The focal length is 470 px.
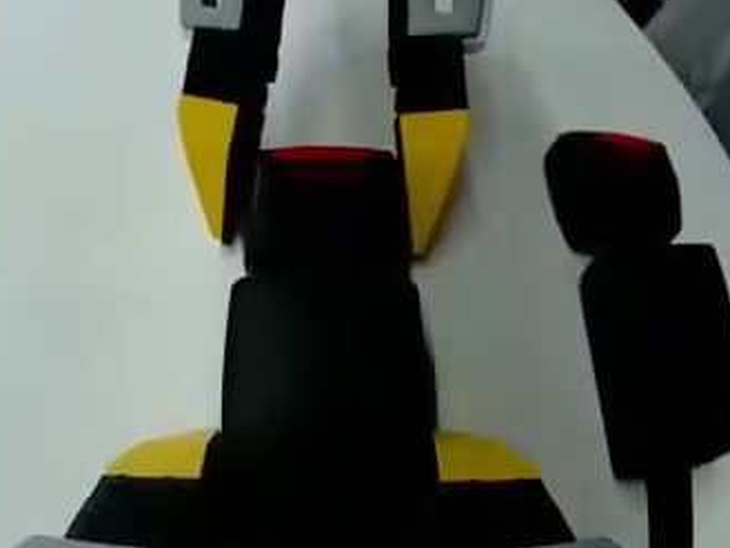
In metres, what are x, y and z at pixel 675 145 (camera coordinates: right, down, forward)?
(0.166, -0.060, 0.202)

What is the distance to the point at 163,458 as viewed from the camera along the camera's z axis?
0.296ft

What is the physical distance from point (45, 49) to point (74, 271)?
16.6 cm

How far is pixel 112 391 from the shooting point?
12.9 centimetres

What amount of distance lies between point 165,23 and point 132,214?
5.31 inches

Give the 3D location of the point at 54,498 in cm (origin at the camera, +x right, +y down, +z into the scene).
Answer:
(-9.1, 7.3, 11.0)

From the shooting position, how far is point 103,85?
192 millimetres

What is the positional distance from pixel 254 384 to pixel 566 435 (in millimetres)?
98

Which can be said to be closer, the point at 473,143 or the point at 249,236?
the point at 249,236

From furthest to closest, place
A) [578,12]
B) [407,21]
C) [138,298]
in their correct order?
1. [578,12]
2. [138,298]
3. [407,21]

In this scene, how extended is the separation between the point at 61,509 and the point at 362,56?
0.225m

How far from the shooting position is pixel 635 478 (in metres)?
0.127

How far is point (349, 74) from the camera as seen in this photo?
203 mm

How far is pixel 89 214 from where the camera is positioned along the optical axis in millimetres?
157

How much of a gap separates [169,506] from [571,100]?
230 mm

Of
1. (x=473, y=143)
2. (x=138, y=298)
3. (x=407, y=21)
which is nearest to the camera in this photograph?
(x=407, y=21)

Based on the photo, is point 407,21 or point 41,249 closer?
point 407,21

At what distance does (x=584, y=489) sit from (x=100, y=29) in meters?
0.319

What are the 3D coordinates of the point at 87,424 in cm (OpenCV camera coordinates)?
(-8.4, 5.0, 12.3)

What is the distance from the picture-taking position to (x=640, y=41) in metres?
0.248

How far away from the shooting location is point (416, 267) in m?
0.158

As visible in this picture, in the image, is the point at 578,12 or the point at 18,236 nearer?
the point at 18,236

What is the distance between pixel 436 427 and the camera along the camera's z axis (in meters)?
0.134
